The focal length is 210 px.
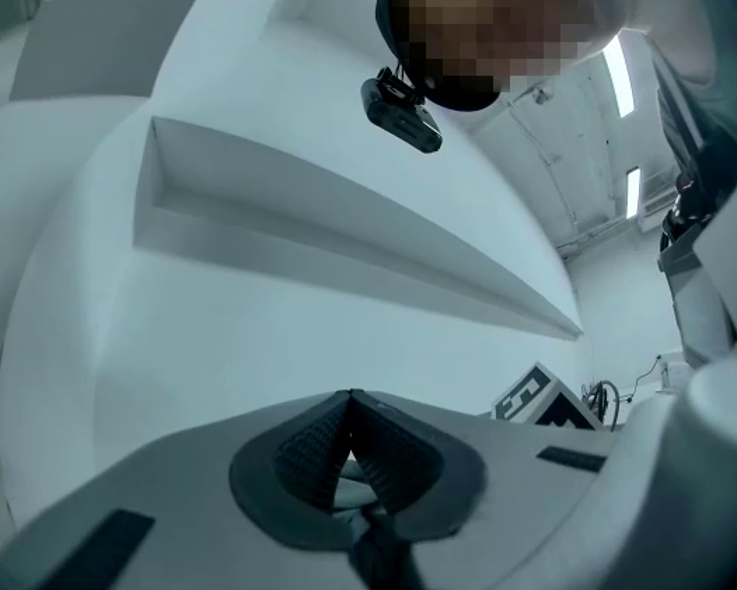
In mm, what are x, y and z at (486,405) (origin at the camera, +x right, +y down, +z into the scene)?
(407, 373, 637)

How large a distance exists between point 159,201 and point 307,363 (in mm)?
406

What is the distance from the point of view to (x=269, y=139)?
262mm

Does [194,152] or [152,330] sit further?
[194,152]

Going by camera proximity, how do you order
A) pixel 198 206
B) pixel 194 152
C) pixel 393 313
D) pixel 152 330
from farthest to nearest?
pixel 393 313 → pixel 198 206 → pixel 194 152 → pixel 152 330

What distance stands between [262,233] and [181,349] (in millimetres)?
249

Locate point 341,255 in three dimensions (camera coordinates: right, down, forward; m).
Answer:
(-0.060, -0.087, 0.460)

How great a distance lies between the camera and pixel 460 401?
0.559m

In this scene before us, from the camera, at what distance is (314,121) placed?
32.1 centimetres

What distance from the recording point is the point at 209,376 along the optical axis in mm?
250

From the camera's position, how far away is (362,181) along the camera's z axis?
0.354 meters

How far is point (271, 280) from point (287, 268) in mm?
43

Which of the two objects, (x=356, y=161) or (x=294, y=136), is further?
(x=356, y=161)

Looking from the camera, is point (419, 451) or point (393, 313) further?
point (393, 313)

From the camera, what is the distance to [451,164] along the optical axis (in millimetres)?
704

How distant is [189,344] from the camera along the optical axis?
245 mm

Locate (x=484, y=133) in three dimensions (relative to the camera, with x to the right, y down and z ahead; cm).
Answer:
(107.0, -142.2, 152.5)

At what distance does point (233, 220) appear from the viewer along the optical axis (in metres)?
0.335

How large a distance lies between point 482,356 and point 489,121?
1947mm

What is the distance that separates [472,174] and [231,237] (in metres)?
0.990

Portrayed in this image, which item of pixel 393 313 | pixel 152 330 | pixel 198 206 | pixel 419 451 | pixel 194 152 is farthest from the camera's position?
pixel 393 313

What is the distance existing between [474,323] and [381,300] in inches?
16.49

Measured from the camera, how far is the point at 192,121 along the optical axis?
19.8cm
